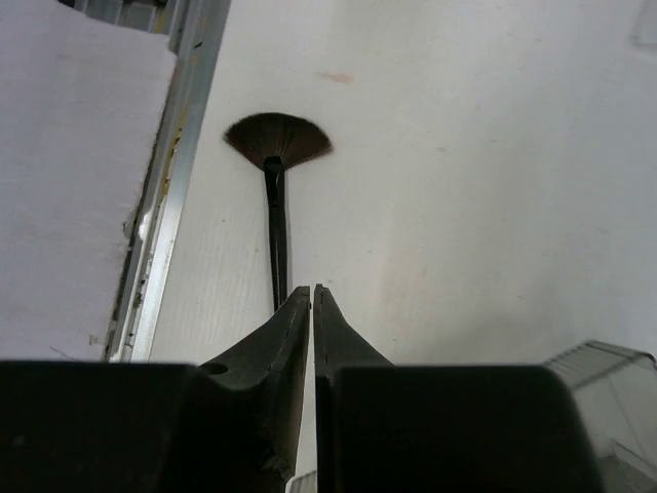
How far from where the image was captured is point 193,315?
13.16 inches

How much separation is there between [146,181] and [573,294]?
37.1cm

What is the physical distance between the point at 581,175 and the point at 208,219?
315 millimetres

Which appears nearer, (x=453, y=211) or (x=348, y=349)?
(x=348, y=349)

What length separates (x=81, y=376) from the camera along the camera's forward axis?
33 mm

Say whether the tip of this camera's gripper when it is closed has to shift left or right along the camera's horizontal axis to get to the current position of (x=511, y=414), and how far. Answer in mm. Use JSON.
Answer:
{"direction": "right", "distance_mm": 21}

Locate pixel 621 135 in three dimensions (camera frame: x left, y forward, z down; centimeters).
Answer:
(-24.7, 33.5, -9.9)

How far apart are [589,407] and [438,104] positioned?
281mm

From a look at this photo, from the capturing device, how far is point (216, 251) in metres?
0.336

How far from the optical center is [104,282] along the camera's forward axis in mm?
335

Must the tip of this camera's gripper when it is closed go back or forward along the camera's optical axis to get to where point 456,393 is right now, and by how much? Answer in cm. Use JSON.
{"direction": "back", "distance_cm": 11.7}

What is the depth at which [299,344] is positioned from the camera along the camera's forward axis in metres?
0.116

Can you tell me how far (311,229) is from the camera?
336mm

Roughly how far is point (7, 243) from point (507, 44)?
0.457 metres

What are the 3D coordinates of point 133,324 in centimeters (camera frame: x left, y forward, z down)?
(16.3, 33.5, 6.0)

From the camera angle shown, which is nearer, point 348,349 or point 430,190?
point 348,349

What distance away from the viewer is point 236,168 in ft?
1.110

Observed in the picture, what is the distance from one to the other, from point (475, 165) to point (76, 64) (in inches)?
13.85

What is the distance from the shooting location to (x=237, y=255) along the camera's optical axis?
1.102 ft

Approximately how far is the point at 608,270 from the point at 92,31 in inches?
19.00

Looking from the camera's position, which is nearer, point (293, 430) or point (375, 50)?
point (293, 430)

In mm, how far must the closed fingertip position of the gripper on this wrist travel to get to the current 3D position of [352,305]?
187

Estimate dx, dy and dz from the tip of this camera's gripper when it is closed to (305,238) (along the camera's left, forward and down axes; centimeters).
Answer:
(1.3, 18.6, -2.8)

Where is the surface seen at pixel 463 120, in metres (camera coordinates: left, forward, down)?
(-0.113, 0.337, -0.111)

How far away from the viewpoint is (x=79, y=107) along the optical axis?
34.0 cm
